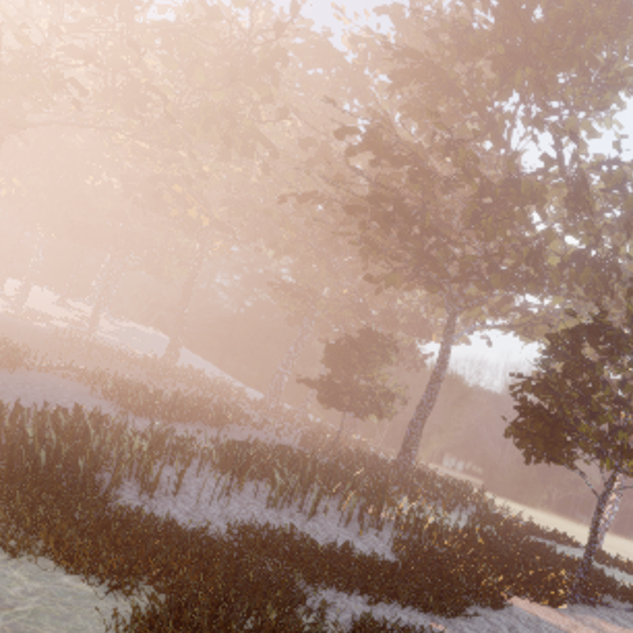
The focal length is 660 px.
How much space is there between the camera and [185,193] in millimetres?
53486

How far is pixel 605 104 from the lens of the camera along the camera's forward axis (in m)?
31.1

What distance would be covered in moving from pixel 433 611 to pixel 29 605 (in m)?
7.02

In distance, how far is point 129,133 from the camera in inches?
1734

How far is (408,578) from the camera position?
43.3 feet

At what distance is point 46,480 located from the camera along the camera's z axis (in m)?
14.2

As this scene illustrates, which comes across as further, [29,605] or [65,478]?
[65,478]

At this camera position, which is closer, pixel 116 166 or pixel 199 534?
pixel 199 534

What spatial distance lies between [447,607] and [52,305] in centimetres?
7875

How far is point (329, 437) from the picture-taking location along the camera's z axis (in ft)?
154

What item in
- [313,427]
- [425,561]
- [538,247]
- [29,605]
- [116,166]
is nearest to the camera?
[29,605]

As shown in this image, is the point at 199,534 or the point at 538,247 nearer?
the point at 199,534

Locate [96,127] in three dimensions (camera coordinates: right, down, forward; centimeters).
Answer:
(-1266, -1093, 4271)

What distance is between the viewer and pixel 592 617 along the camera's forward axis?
15.0m

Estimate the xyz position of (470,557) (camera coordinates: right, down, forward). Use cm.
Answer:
(444, 692, 1792)

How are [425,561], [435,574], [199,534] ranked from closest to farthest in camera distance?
[199,534], [435,574], [425,561]

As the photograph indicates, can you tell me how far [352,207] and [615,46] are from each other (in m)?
17.5

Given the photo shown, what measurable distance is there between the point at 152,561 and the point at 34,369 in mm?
32810

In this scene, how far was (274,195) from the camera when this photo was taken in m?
50.2

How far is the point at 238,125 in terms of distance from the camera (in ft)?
135

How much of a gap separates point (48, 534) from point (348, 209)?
1989 centimetres

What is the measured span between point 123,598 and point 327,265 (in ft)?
148

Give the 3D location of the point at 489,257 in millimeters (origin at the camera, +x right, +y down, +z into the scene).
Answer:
(7708, -2504, 28706)
